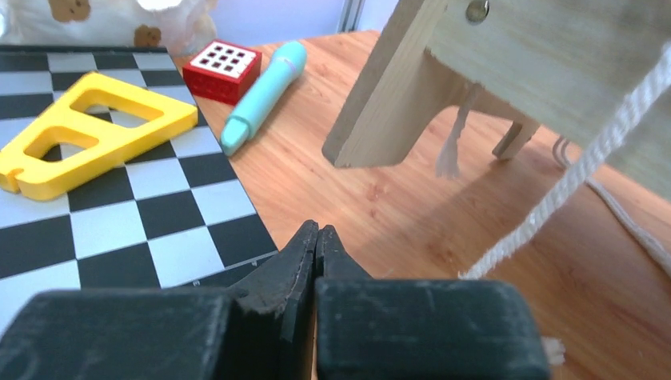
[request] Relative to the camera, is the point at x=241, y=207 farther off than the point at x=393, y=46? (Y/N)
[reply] Y
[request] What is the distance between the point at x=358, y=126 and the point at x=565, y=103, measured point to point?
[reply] 0.088 m
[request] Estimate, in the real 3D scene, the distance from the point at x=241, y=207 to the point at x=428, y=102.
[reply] 0.143 m
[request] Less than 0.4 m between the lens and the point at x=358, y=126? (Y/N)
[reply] Y
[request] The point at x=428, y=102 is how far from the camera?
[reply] 0.203 m
